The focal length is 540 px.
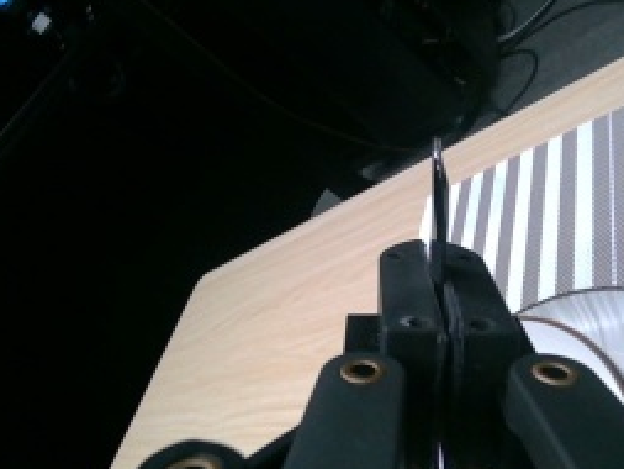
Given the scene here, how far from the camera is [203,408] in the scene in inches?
22.92

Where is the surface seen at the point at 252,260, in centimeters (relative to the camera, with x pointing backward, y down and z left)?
(-71.6, 3.4, 7.5)

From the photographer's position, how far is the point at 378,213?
513 millimetres

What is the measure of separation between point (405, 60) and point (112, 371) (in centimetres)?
118.3

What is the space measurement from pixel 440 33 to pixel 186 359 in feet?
4.698

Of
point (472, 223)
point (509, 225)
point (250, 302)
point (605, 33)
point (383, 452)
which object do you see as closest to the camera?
point (383, 452)

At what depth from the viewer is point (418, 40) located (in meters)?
1.714

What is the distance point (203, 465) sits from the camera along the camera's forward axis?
57mm

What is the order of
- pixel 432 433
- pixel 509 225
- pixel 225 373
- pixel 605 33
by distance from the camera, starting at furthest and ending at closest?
pixel 605 33 → pixel 225 373 → pixel 509 225 → pixel 432 433

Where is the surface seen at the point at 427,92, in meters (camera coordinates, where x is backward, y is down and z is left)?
(-1.684, -0.452, -0.371)

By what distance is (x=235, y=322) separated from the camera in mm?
644

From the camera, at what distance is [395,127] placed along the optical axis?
5.692 ft

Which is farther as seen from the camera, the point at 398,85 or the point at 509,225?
the point at 398,85

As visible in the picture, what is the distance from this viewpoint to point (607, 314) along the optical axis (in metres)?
0.231

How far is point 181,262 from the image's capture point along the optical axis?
151.0 cm

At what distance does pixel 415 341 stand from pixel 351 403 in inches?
0.71

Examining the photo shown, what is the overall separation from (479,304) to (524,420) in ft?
0.077

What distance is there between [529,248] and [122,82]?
1.434 meters

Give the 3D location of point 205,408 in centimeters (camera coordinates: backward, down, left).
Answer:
(-57.8, 18.4, 11.0)

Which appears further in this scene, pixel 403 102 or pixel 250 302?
pixel 403 102

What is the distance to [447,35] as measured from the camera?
1710mm

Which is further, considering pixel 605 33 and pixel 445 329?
pixel 605 33

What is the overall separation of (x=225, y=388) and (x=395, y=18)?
1.476 meters
